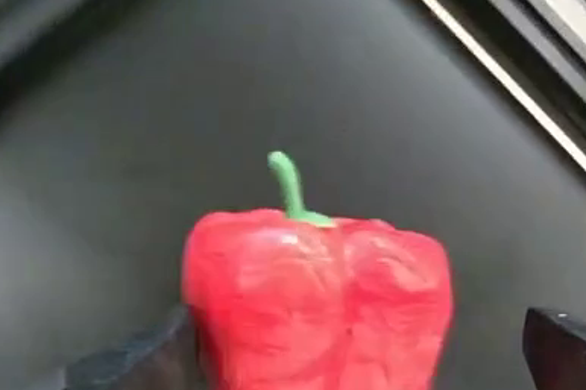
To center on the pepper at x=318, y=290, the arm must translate left.
